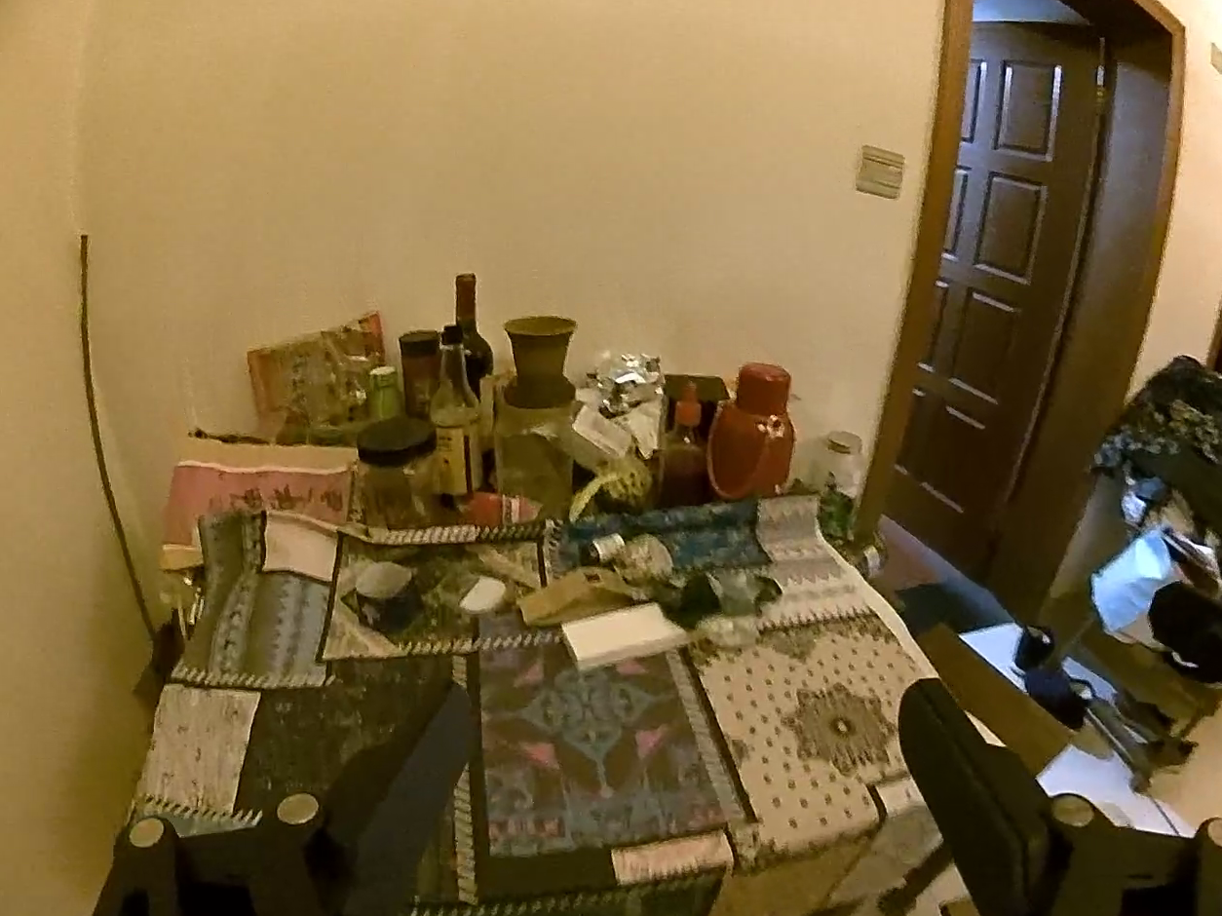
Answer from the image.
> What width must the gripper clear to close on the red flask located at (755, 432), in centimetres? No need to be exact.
~10 centimetres
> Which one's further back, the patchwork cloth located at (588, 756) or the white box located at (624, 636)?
The white box
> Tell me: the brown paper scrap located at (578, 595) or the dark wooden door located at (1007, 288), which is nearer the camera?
The brown paper scrap
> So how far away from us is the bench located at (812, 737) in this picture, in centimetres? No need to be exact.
~48 centimetres
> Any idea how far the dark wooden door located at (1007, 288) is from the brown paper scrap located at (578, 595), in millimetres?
~1683 millimetres
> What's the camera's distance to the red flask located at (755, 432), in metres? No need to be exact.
~0.69 metres
